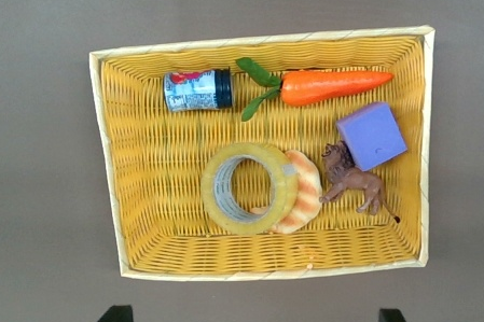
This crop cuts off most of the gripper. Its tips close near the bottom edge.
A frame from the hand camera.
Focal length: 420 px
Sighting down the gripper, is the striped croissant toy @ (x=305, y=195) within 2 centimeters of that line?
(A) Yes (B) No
(B)
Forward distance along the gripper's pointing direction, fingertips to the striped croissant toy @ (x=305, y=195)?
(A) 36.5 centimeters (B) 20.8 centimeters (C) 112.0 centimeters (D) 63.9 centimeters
(A)
